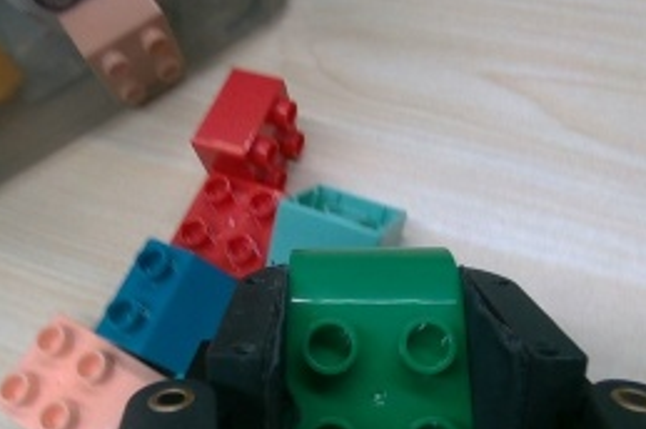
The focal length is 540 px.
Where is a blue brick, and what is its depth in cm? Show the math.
Position in the image: (165, 308)
Opposite edges: (140, 358), (196, 258)
Span in the image = sqrt((196 - 140)**2 + (358 - 258)**2) = 115 px
Actual span ~ 3.1 cm
Depth = focal length * actual span / span in the image = 540 * 3.1 / 115 = 14.6 cm
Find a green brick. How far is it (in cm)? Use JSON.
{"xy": [375, 330], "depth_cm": 9.3}
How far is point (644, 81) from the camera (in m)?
0.194
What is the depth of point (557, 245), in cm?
17.4
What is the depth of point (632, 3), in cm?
20.9
